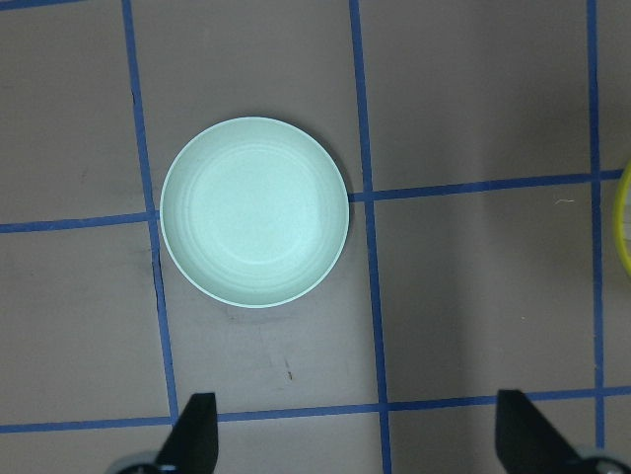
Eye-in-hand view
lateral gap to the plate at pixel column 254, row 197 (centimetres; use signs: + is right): -8.2
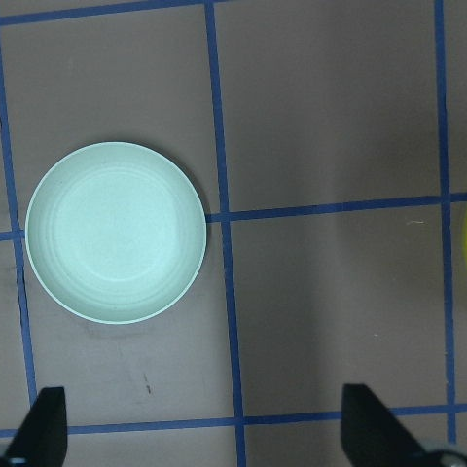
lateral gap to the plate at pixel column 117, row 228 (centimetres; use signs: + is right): -6.9
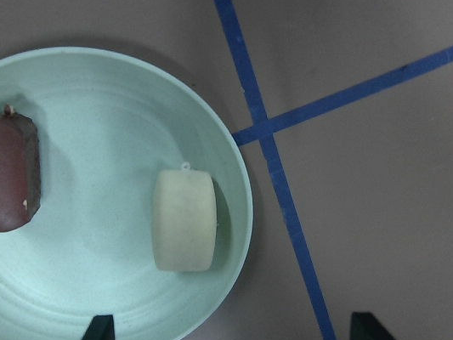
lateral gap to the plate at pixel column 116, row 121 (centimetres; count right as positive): -6.2
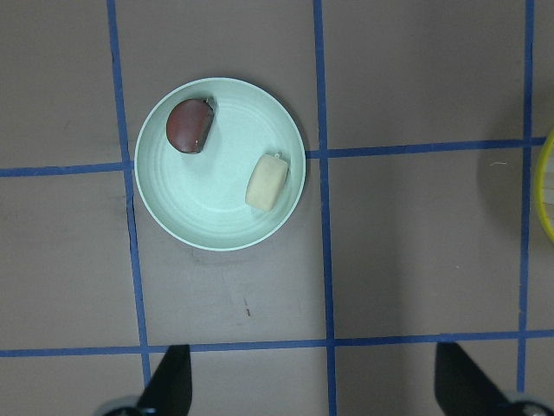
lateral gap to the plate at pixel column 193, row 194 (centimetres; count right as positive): -11.8
